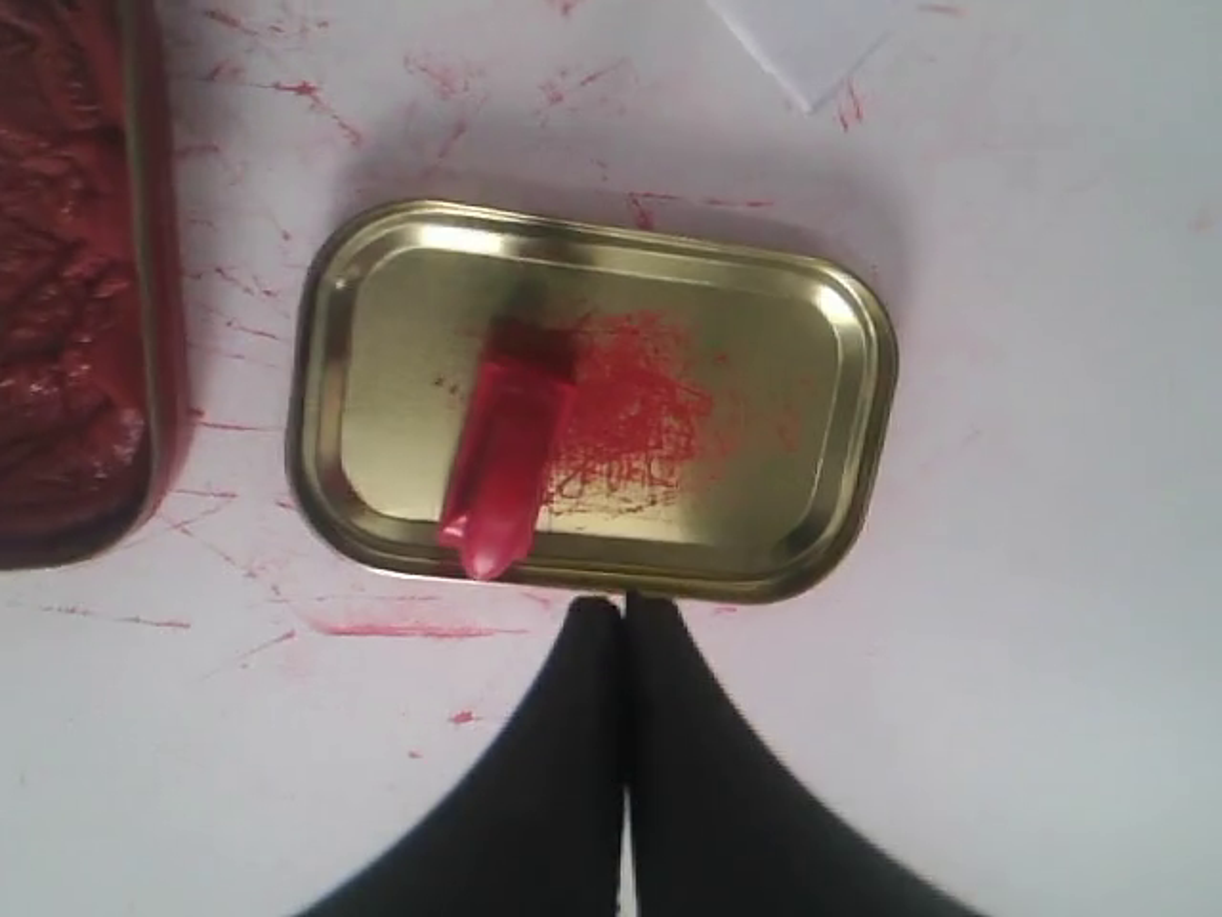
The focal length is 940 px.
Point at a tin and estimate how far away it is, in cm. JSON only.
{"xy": [715, 463], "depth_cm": 23.0}
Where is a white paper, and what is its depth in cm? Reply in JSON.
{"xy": [808, 42], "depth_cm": 21.2}
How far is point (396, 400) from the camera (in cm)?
21.8
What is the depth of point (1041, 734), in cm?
25.4
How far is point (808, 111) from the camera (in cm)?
21.6
